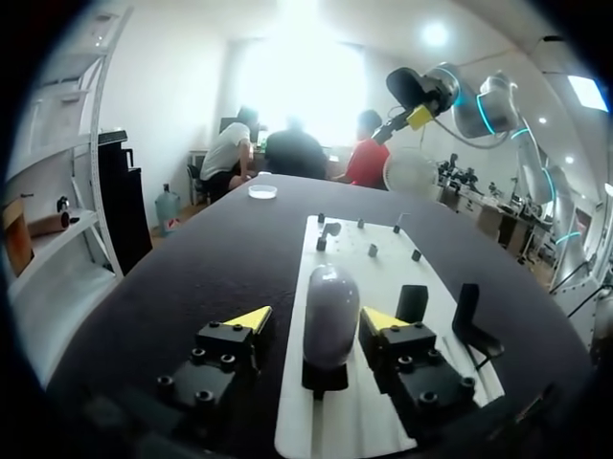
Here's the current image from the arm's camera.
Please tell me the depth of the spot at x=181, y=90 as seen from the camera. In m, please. 1.37
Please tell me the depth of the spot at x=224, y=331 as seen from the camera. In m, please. 0.07
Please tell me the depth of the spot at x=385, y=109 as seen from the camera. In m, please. 2.28
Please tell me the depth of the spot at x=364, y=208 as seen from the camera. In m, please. 0.42
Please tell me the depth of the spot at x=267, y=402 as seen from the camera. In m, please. 0.08
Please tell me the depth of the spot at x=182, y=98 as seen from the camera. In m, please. 1.45
